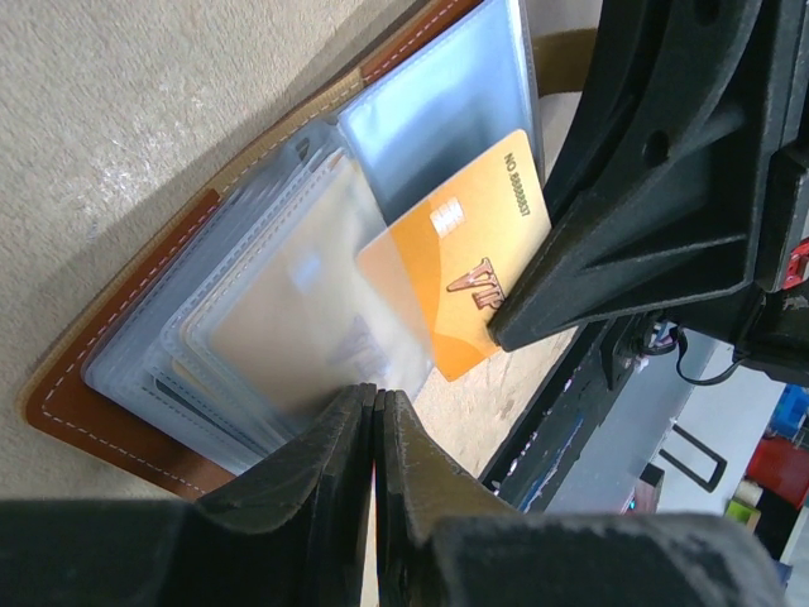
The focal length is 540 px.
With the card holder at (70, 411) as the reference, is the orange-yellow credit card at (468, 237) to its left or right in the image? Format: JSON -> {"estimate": "right"}
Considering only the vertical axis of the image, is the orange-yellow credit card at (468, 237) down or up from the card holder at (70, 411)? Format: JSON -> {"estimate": "up"}
